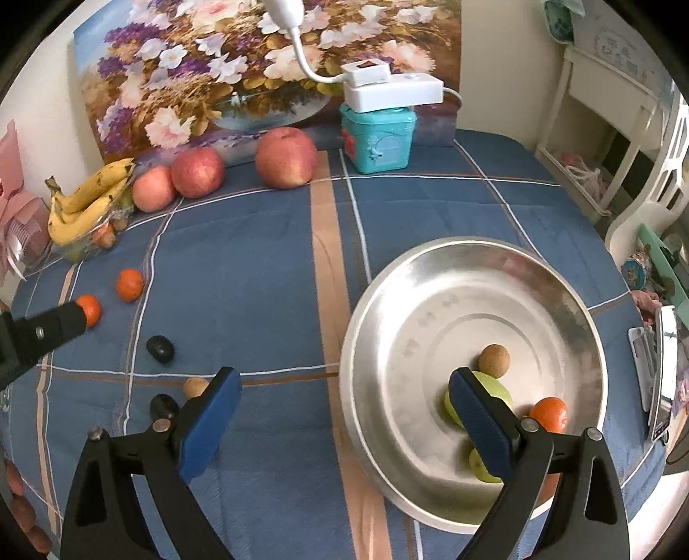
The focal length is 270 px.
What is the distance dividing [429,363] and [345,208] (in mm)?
173

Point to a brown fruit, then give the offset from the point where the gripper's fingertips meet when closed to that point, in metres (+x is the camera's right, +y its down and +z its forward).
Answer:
(494, 361), offset (0.110, 0.011, 0.037)

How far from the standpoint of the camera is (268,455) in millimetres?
156

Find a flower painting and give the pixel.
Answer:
(267,56)

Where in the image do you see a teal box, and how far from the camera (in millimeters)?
[379,140], 266 millimeters

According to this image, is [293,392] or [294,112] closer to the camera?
[293,392]

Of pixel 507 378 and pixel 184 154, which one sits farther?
pixel 184 154

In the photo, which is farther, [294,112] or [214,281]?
[294,112]

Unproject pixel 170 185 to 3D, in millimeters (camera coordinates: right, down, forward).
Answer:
(-241, -154, 287)

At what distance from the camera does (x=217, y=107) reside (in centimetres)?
26.6

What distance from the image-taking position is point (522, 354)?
0.607 feet

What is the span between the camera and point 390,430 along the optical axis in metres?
0.16

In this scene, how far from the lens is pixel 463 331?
0.654 ft

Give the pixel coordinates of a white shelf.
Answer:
[612, 129]

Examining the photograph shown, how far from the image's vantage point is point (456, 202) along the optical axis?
0.27m

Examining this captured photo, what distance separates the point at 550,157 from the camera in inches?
14.20

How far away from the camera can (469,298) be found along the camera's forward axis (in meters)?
0.21

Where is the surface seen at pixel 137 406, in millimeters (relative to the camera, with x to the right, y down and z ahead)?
(-186, 99, 168)

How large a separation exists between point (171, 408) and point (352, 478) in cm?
14.4

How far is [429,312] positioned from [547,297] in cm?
12.2

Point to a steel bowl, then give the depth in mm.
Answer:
(431, 302), 211 mm

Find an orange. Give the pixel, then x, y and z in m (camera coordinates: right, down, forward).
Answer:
(548, 415), at (0.148, 0.086, 0.133)

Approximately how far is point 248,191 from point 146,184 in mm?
157
